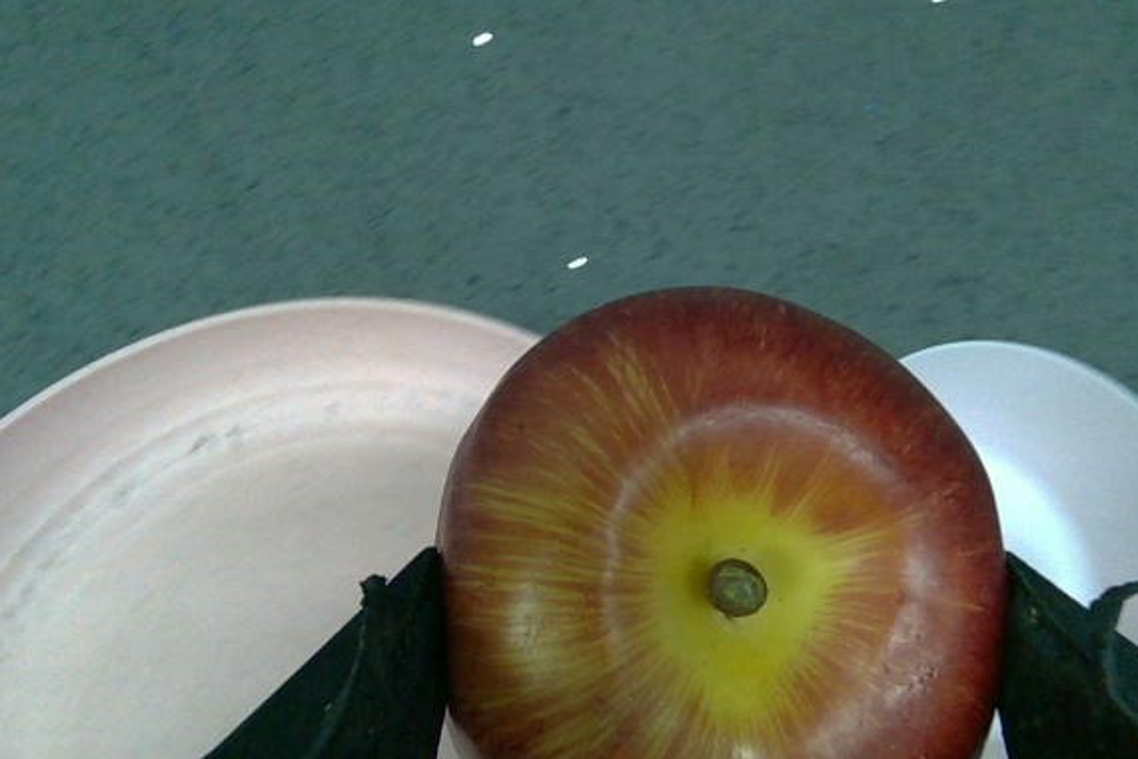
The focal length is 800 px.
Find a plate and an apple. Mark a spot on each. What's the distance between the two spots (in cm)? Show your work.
Plate: at (1107, 496), depth ≈ 22.5 cm
Apple: at (725, 590), depth ≈ 8.6 cm
Offset across the image ≈ 12.4 cm
Depth offset = 22.5 - 8.6 = 13.9 cm
Distance = √(offset across the image² + depth offset²) = √(12.4² + 13.9²) = 18.6 cm
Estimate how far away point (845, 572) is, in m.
0.088
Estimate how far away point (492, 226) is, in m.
0.271
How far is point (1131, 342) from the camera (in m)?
0.290
